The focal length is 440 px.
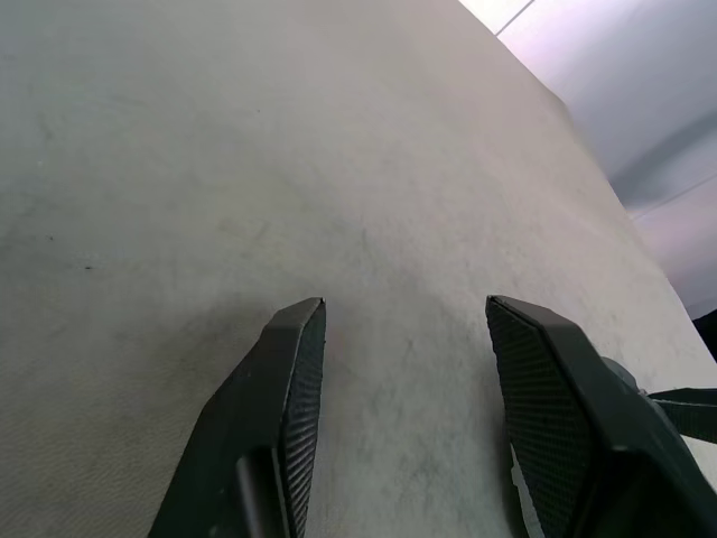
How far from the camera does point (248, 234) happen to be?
0.428ft

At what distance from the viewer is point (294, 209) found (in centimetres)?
14.9

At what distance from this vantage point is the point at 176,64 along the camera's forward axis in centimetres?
15.1

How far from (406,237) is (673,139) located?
911mm

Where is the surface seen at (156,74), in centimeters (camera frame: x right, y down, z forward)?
(-6.6, -6.4, 14.2)

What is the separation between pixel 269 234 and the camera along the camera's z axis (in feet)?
0.446

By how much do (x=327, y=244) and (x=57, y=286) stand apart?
8.0 cm

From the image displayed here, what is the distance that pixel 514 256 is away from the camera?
0.794 ft

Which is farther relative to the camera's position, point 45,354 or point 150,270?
point 150,270

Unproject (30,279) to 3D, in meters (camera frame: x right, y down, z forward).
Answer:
(-0.067, 0.002, 0.089)

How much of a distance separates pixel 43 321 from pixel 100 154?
0.163ft

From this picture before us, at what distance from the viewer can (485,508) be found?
0.130 m

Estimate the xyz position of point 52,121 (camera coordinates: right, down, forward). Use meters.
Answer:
(-0.078, -0.038, 0.110)

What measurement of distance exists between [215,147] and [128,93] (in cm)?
2.9

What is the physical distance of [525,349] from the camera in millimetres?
82

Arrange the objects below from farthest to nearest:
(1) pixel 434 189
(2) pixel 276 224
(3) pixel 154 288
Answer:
(1) pixel 434 189
(2) pixel 276 224
(3) pixel 154 288

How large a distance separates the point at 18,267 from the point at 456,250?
16.2 cm

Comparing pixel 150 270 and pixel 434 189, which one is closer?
pixel 150 270

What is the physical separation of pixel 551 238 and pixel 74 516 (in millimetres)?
292

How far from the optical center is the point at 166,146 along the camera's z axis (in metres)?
0.129

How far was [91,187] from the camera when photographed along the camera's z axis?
4.24 inches

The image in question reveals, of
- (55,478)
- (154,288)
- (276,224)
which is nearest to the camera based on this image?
(55,478)

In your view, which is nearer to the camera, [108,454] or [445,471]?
[108,454]
